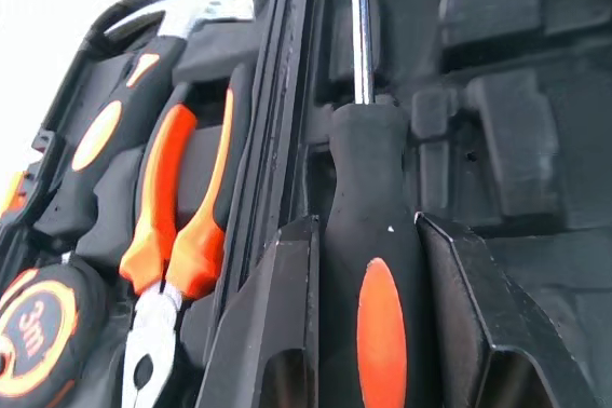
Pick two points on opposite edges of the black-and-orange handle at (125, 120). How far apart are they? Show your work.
True span ≈ 10.8 cm
Opposite edges: (53, 236), (177, 38)
Span in the image = √((177 − 53)² + (236 − 38)²) = 234 px
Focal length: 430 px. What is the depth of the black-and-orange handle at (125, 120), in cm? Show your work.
Depth = focal length × true span ÷ span in the image = 430 × 10.8 ÷ 234 = 19.8 cm
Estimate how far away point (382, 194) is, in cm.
8.9
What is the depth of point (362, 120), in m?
0.102
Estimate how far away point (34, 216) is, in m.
0.192
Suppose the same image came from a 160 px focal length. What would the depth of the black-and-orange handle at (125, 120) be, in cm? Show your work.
Depth = focal length × true span ÷ span in the image = 160 × 10.8 ÷ 234 = 7.4 cm
